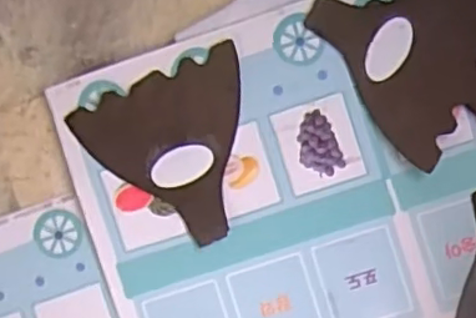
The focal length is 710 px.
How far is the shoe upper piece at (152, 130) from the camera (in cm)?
54.3
